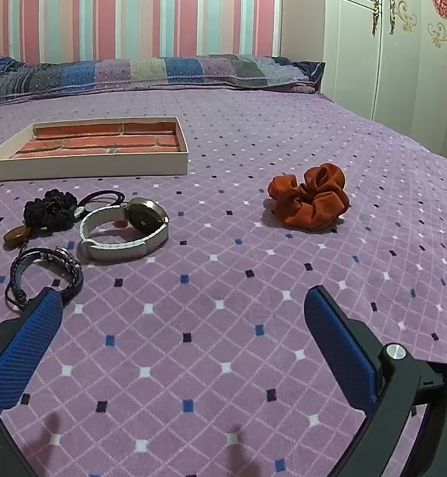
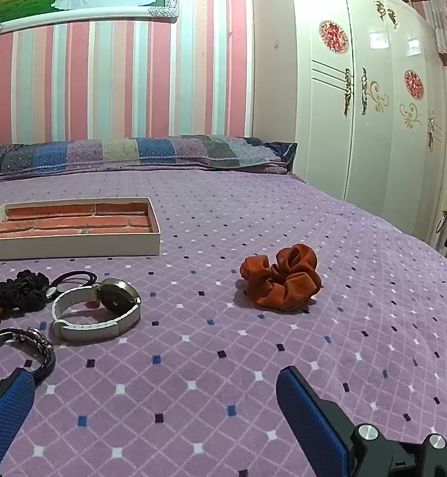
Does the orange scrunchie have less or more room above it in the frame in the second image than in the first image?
more
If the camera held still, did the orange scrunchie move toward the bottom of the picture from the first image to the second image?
yes
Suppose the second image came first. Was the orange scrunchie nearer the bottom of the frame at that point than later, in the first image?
yes
